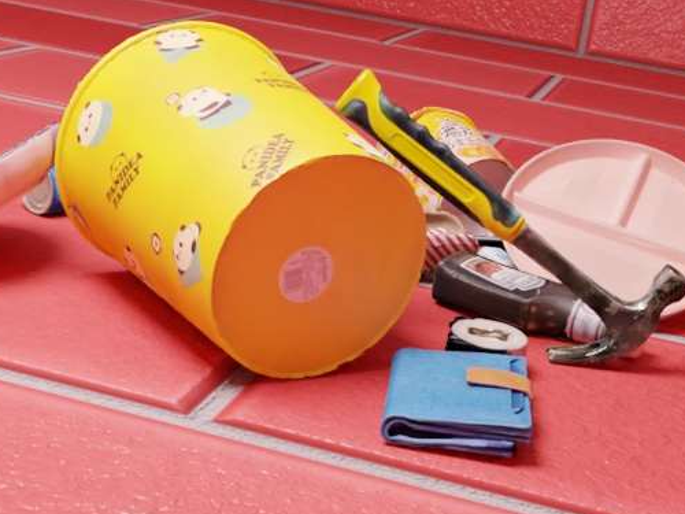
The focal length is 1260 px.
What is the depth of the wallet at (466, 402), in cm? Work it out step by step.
Endpoints: (385, 401), (531, 401)
True span: about 10.6 cm
Apparent span = 531 - 385 = 146 px
Distance from the camera = focal length * true span / apparent span = 1260 * 10.6 / 146 = 91.5 cm
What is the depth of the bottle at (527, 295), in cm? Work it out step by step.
Endpoints: (432, 276), (604, 325)
True span: about 16.0 cm
Apparent span = sqrt((604 - 432)^2 + (325 - 276)^2) = 179 px
Distance from the camera = focal length * true span / apparent span = 1260 * 16.0 / 179 = 112.6 cm
